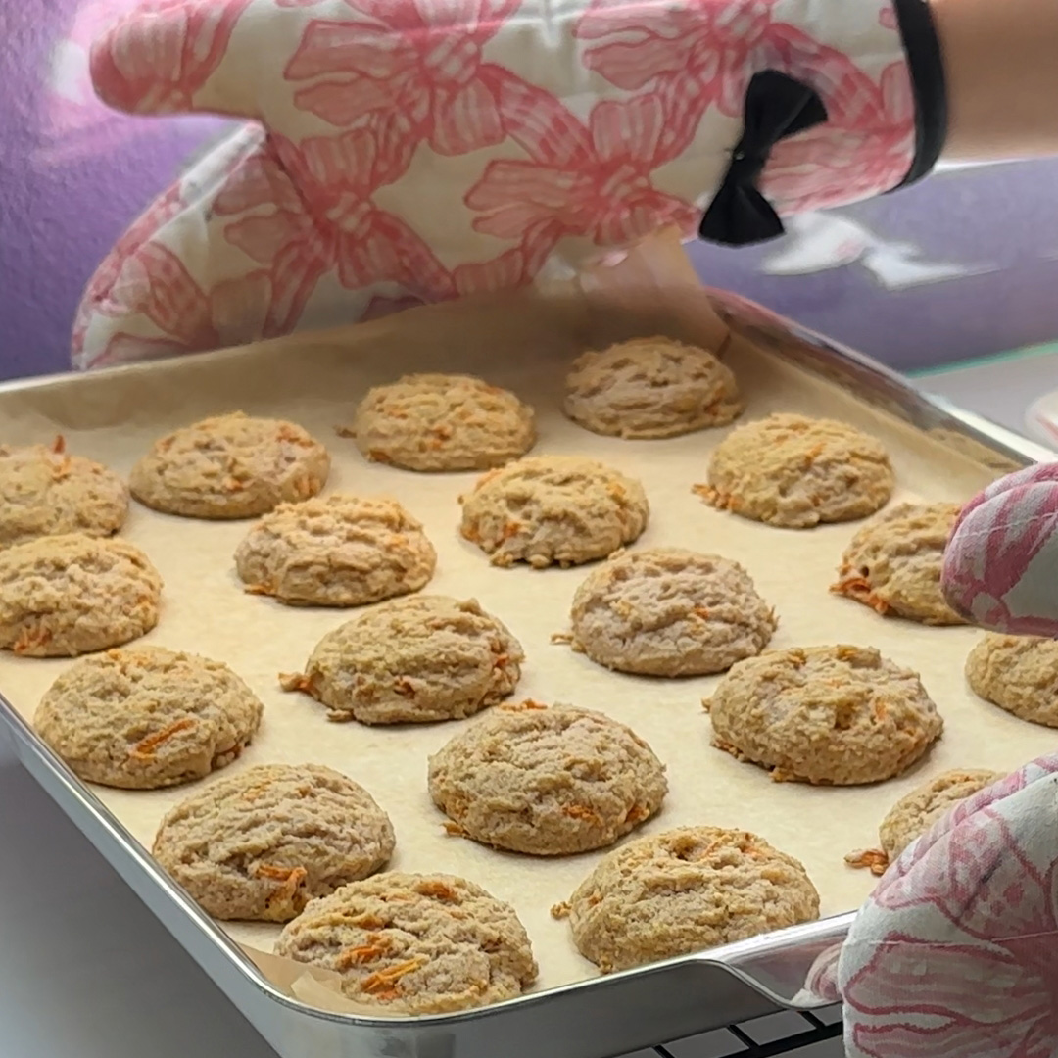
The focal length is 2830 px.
For this photo, is the carrot cookie near 414,942 or the point at 583,173 closer to the camera? Answer: carrot cookie near 414,942
In this image, which is closer: the point at 636,799 or the point at 598,436? Answer: point at 636,799
how far away is the shredded carrot piece near 160,738 from the camera in this shot
Report lengths in cm. Just the number. Answer: 80.1
How much distance separates the camera from the point at 311,100? Report lengths in cm. Just the number. Answer: 99.3
